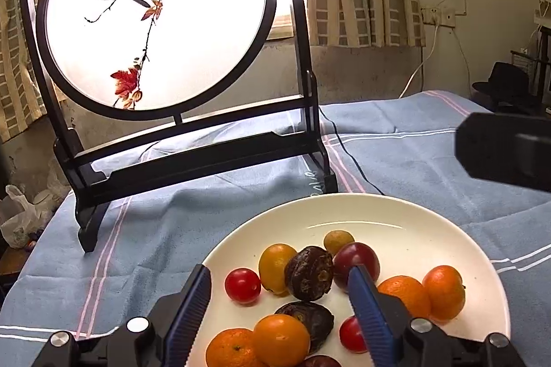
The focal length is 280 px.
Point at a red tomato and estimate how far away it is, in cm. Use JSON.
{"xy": [241, 282], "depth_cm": 21.5}
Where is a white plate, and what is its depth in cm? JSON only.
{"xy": [411, 239], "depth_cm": 25.0}
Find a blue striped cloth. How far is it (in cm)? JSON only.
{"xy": [162, 239], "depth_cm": 30.2}
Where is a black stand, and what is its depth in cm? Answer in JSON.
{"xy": [93, 189], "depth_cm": 34.7}
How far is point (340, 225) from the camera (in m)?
0.278
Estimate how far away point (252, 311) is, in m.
0.219
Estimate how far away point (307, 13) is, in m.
0.720
